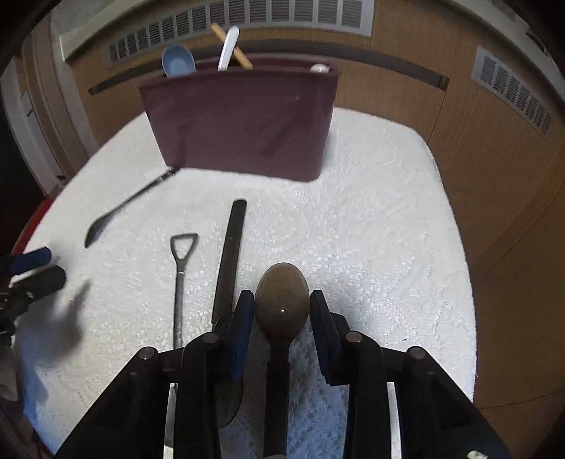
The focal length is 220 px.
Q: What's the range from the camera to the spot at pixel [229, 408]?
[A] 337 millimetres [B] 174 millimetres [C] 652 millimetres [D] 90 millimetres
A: [D]
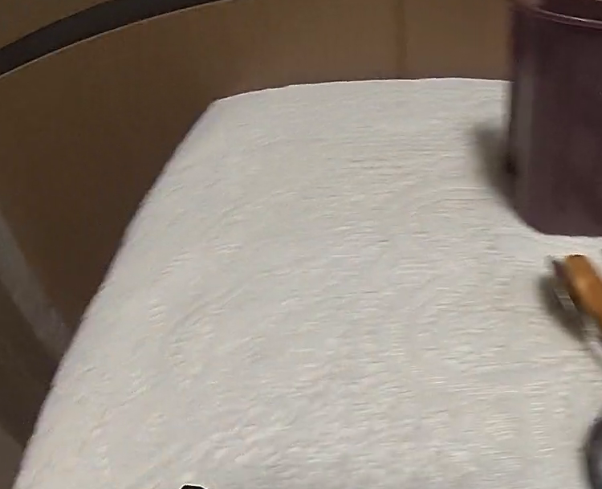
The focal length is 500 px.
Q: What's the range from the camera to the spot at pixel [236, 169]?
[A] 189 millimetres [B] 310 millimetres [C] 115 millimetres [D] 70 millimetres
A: [B]
